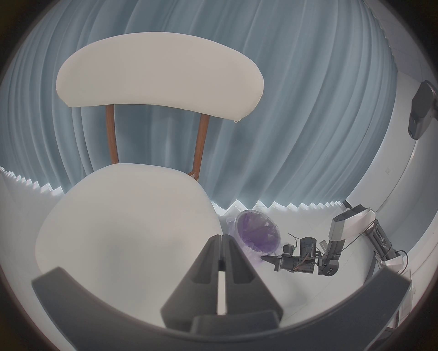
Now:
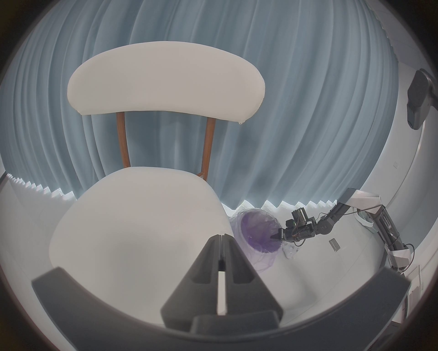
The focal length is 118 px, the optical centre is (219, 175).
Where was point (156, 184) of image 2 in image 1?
[144, 183]
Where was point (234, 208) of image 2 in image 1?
[225, 208]
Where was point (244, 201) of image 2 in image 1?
[236, 201]
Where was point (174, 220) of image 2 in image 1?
[162, 223]
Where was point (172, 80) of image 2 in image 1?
[166, 72]
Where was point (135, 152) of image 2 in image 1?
[124, 148]
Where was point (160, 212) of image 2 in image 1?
[148, 213]
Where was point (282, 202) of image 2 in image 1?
[274, 203]
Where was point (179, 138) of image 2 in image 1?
[171, 135]
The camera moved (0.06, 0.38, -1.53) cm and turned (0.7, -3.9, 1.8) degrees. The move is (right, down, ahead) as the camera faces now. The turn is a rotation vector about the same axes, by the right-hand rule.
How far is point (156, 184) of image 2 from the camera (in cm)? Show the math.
Match in image 1: (144, 183)
Lens distortion: too large to triangulate
Depth by eye ≈ 29.4 cm
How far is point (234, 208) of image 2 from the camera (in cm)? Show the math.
Match in image 1: (225, 208)
Lens distortion: small
Without the rotation = (225, 208) rotated by (-0.7, 3.9, -1.8) degrees = (234, 209)
Disparity in y = 209 − 208 = 1 px, too small to triangulate
Depth by eye ≈ 79.0 cm
